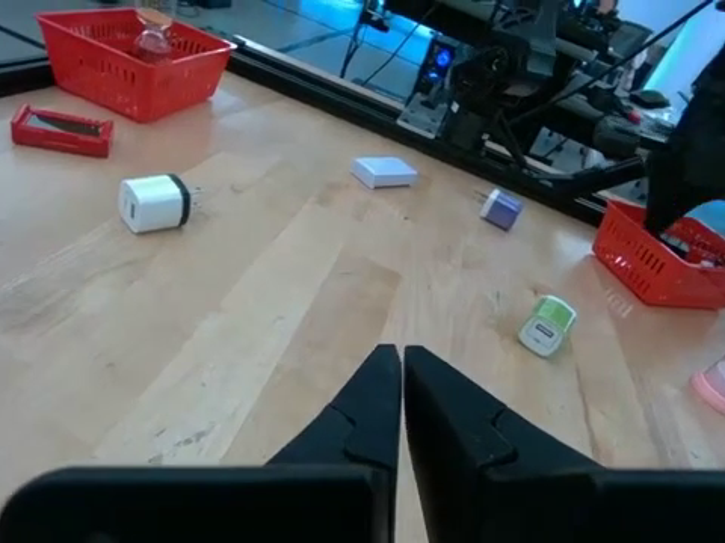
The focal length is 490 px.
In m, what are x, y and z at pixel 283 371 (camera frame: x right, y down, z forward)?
(-0.042, 0.053, 0.255)

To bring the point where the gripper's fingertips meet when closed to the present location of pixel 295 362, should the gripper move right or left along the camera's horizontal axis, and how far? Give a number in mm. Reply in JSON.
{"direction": "left", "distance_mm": 45}

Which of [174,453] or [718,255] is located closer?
[174,453]

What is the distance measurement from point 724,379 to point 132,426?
39.9cm

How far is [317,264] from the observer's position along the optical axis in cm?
34.3

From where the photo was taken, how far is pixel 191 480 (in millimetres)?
35

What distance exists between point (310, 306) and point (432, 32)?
2.808ft

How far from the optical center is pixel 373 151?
554 mm

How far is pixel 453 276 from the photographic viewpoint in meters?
0.392

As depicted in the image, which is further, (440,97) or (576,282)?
(440,97)

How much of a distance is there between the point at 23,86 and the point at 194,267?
0.831 ft

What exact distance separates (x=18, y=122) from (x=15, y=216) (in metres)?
0.097

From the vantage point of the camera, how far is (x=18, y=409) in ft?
0.632

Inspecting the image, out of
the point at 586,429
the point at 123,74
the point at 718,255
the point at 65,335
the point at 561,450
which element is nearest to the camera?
the point at 561,450

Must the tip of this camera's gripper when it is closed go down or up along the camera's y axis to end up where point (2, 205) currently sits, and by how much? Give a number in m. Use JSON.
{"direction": "up", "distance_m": 0.059}

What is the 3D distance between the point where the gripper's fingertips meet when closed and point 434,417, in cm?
3.1

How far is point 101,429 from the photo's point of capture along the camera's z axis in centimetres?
19.7

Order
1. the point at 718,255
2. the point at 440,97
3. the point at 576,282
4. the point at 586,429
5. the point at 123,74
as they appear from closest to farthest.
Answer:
the point at 586,429, the point at 123,74, the point at 576,282, the point at 718,255, the point at 440,97

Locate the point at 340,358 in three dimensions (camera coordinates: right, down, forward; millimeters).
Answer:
(-13, 49, 278)

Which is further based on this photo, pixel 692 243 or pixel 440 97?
pixel 440 97

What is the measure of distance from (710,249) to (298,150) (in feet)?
1.494

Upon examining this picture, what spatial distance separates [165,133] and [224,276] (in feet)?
0.644

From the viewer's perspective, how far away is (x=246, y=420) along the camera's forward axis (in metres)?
0.224

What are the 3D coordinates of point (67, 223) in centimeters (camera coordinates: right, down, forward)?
(-17.7, -2.9, 29.0)

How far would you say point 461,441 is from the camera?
6.6 cm

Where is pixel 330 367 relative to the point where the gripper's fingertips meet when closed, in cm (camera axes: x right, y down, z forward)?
(-2.6, 3.2, 15.9)

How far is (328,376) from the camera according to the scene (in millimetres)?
263
